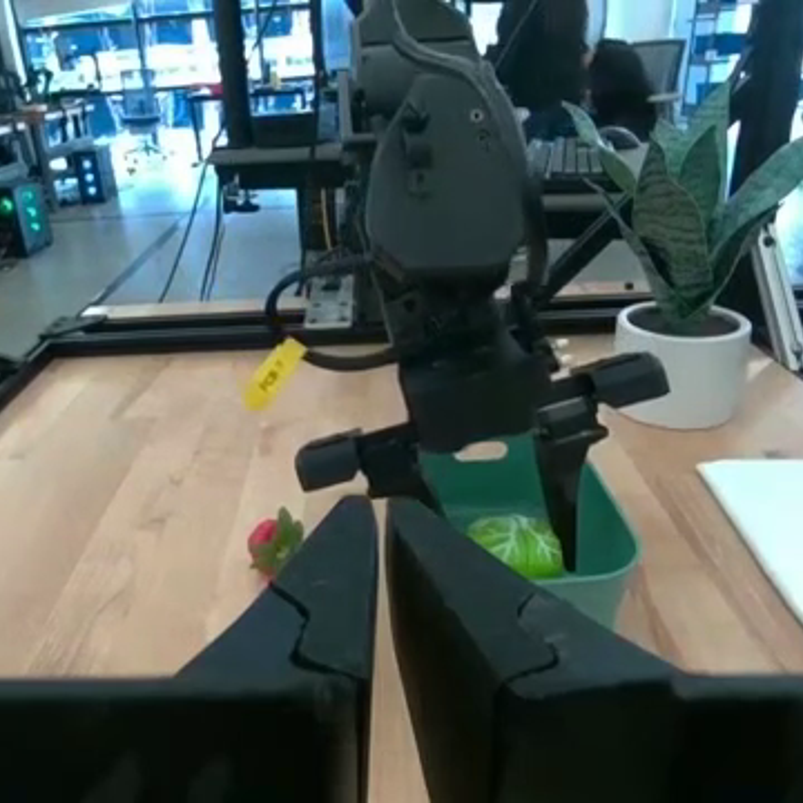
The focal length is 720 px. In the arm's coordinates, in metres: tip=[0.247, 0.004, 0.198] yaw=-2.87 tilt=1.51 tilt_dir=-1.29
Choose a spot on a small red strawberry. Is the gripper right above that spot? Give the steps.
Small red strawberry: pixel (275, 538)
Where the gripper would land: below the picture
Error right in the picture ≈ -0.049 m
Error up in the picture ≈ 0.266 m
Picture right, in the arm's axes = (cos(yaw), sin(yaw)) = (cos(-2.87), sin(-2.87)) = (-0.963, -0.268)
Picture up, in the arm's axes = (-sin(yaw), cos(yaw)) = (0.268, -0.963)
Move = error right × picture right + error up × picture up = -0.049 × (-0.963, -0.268) + 0.266 × (0.268, -0.963) = (0.118, -0.243) m
Target = tip + move = (0.247, 0.004) + (0.118, -0.243) = (0.365, -0.239) m
Length of the move = √(0.118² + (-0.243)²) = 0.270 m
Lined up (within 0.02 m)? 0.270 ≥ 0.02, so no
